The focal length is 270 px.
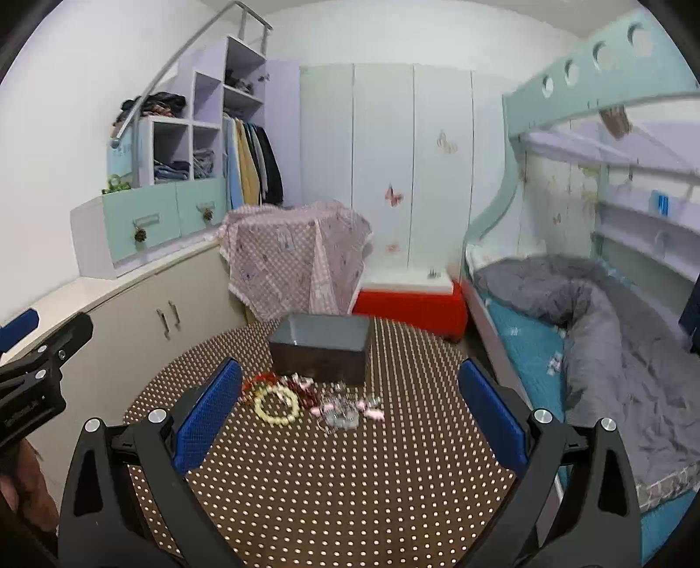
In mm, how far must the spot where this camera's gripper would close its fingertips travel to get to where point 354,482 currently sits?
198

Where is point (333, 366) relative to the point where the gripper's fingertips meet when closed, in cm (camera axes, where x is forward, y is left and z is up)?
(24.4, 2.3, -8.0)

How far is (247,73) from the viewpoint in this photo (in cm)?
137.3

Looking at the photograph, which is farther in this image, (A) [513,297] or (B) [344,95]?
(B) [344,95]

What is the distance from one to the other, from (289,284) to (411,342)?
2.653ft

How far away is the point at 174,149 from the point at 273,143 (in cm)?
76.2

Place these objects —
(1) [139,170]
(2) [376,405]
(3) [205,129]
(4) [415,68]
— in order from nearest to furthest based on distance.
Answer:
1. (2) [376,405]
2. (1) [139,170]
3. (3) [205,129]
4. (4) [415,68]

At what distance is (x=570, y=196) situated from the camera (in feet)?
4.505

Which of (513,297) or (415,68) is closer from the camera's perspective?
(513,297)

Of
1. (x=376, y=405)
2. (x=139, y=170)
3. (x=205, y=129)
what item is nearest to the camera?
(x=376, y=405)

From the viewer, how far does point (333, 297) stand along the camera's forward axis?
1.133 metres

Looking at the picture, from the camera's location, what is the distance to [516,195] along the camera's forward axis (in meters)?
1.491

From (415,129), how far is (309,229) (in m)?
1.037

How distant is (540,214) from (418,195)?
89.7cm

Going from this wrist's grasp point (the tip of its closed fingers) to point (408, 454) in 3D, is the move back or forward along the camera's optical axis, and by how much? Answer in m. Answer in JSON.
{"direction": "forward", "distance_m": 0.132}

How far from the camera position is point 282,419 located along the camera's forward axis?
308 millimetres

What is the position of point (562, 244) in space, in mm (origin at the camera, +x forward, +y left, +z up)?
(1503, -1555, 296)

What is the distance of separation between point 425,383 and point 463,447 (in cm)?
12.5

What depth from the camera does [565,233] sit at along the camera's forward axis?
1.475 meters

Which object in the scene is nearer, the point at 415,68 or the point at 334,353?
the point at 334,353

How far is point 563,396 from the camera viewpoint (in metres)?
0.585

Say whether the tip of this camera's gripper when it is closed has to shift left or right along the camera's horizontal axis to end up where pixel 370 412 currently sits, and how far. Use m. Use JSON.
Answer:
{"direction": "right", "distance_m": 0.026}

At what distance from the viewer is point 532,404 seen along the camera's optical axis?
61.3 centimetres

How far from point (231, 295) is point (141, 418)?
3.322 ft

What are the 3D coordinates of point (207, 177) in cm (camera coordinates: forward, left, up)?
(115.4, 71.5, 54.5)

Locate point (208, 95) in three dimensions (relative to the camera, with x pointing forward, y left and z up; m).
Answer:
(1.046, 0.763, 1.031)

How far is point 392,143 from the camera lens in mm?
1547
